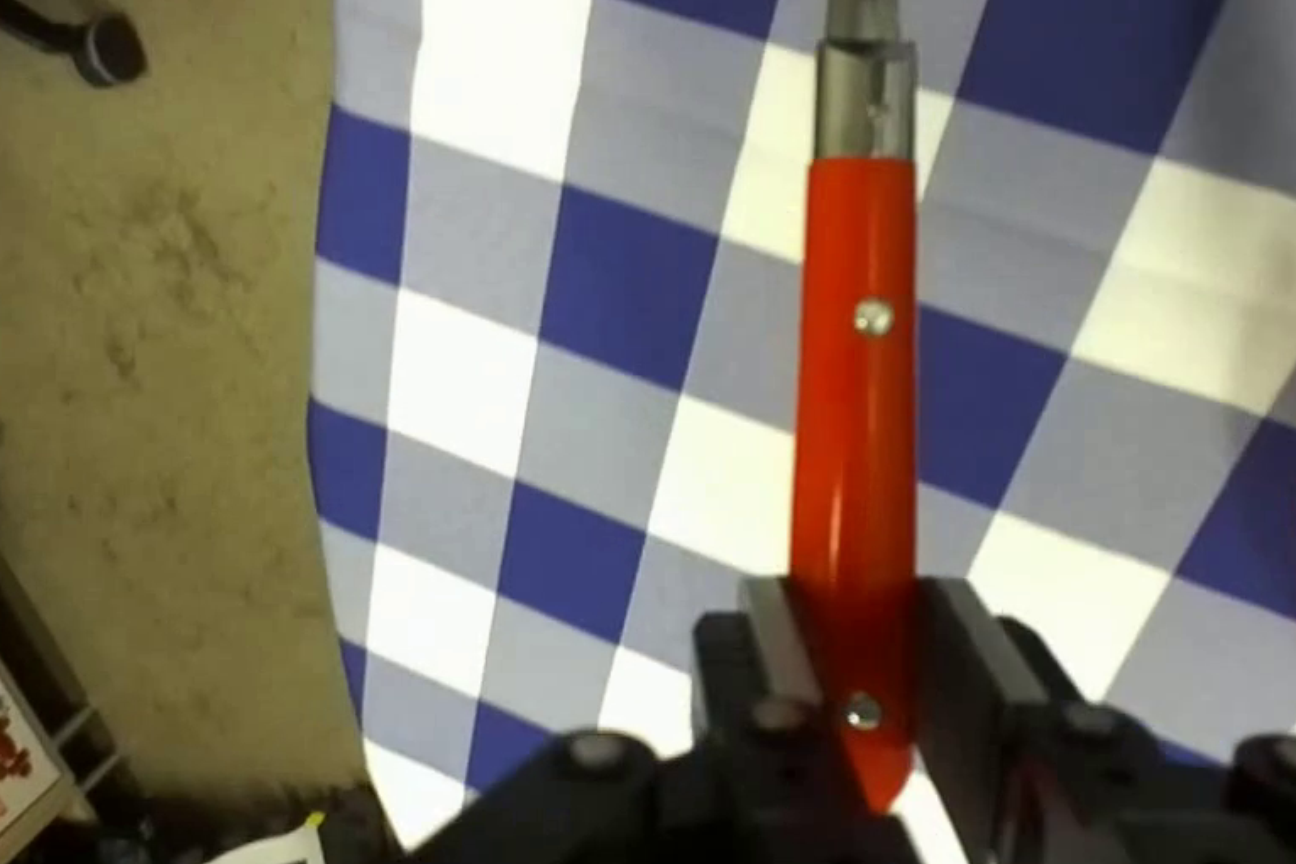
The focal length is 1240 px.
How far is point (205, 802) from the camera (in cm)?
187.1
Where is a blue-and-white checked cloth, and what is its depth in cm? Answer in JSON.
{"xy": [1259, 112], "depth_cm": 23.2}
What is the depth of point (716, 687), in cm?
14.0
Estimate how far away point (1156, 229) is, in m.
0.25
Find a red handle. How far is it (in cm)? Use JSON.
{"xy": [853, 492], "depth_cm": 15.7}
